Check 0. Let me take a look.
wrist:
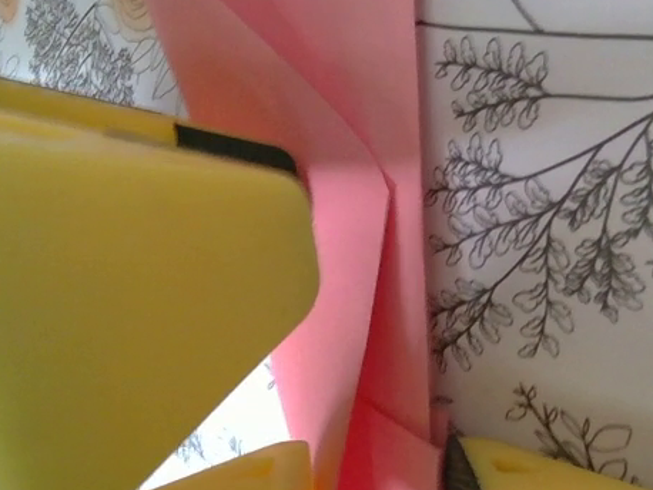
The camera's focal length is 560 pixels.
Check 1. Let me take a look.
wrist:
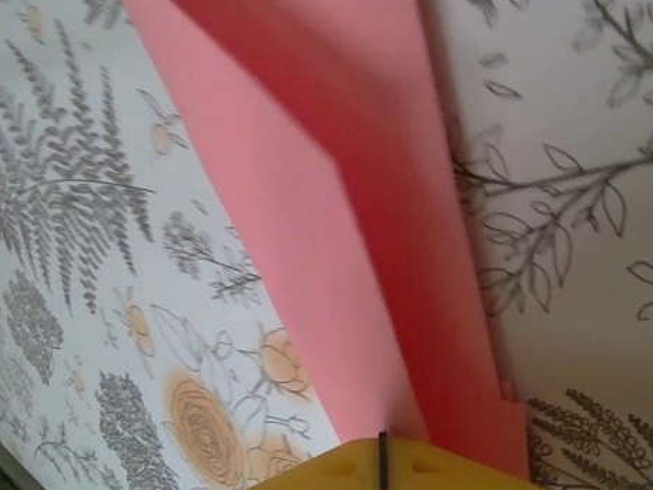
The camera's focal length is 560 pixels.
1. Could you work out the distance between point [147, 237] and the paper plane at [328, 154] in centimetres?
9.6
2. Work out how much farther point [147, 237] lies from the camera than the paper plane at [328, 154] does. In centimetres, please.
8.0
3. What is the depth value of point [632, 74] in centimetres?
6.6
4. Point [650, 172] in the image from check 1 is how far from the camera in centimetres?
6.7
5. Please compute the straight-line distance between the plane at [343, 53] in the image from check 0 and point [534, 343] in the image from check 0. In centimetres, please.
5.9
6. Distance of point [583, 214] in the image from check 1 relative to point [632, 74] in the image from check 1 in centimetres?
1.9
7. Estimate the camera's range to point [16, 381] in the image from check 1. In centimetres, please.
31.9
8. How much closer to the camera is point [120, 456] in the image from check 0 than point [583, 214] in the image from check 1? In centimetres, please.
2.8
